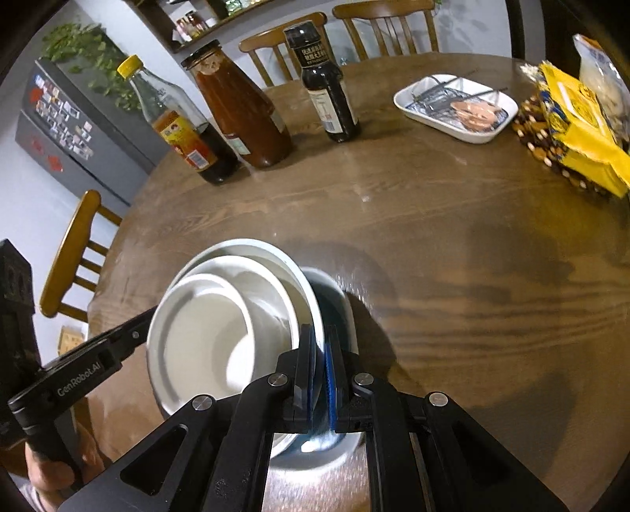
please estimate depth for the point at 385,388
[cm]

The point at 385,388 sits about 7.1cm away.

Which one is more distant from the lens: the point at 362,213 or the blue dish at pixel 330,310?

The point at 362,213 sits farther back.

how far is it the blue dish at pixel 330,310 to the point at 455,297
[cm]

Best guess: 9.4cm.

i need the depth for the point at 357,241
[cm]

20.5cm, roughly.

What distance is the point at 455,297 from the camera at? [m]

The depth is 0.154m.

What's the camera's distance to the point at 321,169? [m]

Estimated at 0.262m.

